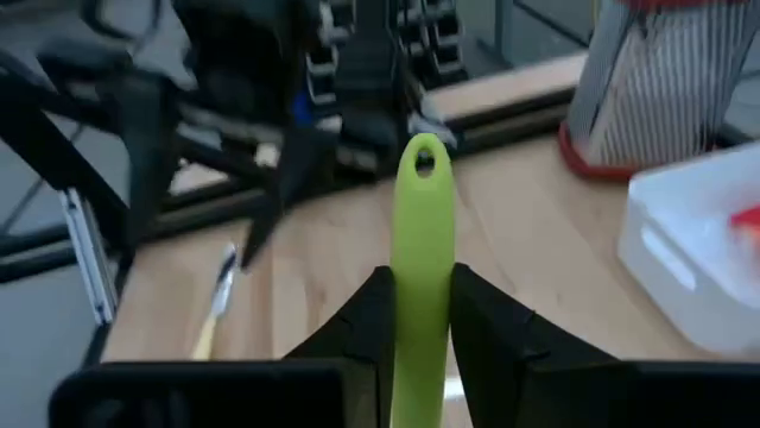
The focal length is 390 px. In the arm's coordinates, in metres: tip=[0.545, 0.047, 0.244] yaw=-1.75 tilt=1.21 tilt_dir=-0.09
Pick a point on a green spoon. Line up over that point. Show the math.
Green spoon: at (423, 249)
Where the gripper would land: (419, 283)
Error right in the image ≈ 0.003 m
Error up in the image ≈ 0.000 m
Image right, in the arm's axes = (cos(yaw), sin(yaw)) = (cos(-1.75), sin(-1.75)) = (-0.178, -0.984)
Image up, in the arm's axes = (-sin(yaw), cos(yaw)) = (0.984, -0.178)
Move = error right × image right + error up × image up = 0.003 × (-0.178, -0.984) + 0.000 × (0.984, -0.178) = (-0.001, -0.003) m
New position = tip + move = (0.545, 0.047) + (-0.001, -0.003) = (0.544, 0.044) m
Distance to move = √((-0.001)² + (-0.003)²) = 0.003 m
Lined up already (within 0.02 m)? 0.003 < 0.02, so yes
